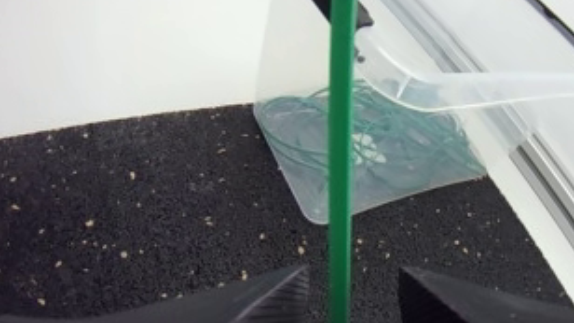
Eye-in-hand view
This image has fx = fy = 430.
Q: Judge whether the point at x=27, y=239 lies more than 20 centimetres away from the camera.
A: yes
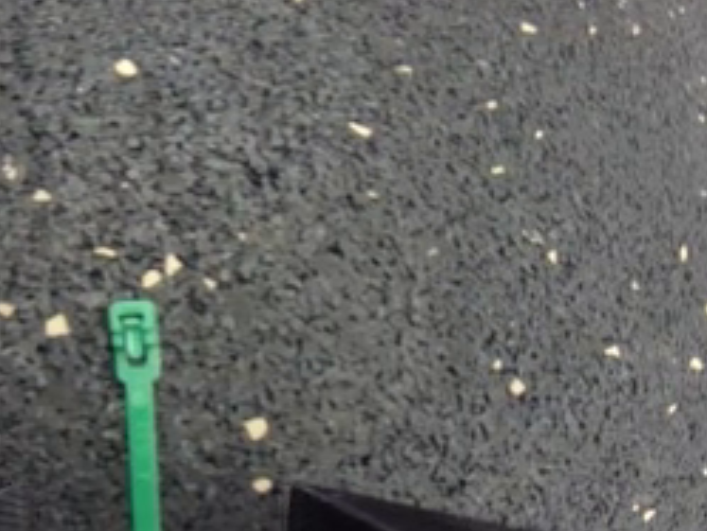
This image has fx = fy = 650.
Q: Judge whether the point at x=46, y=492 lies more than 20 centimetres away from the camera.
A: no
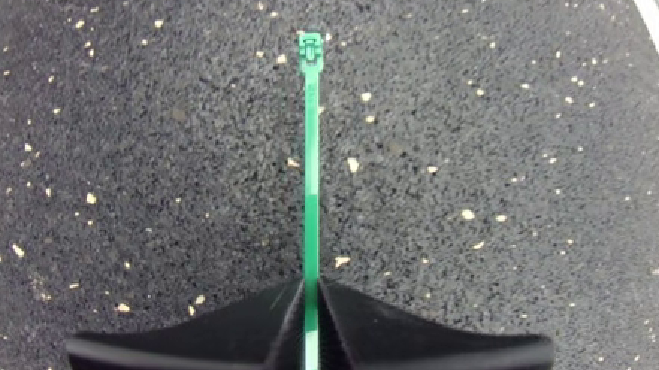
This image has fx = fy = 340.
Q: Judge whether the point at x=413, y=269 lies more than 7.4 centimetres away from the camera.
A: yes
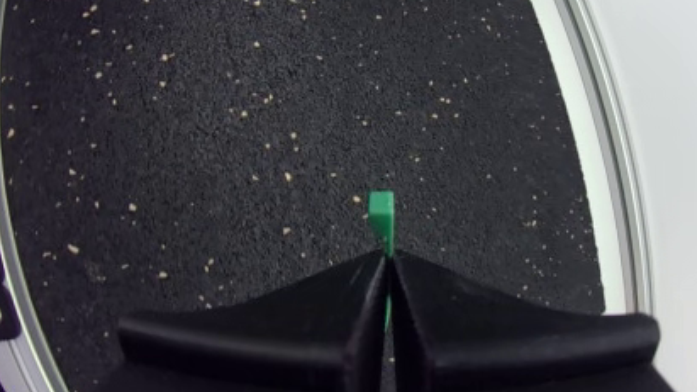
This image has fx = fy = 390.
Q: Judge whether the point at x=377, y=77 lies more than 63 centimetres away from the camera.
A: no
